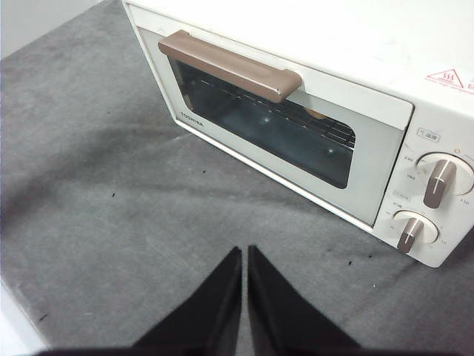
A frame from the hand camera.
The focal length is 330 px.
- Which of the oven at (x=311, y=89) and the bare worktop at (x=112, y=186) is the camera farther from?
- the bare worktop
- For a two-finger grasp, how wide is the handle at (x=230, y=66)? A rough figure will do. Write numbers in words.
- twenty-six millimetres
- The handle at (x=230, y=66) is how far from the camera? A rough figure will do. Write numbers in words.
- two hundred sixty-eight millimetres
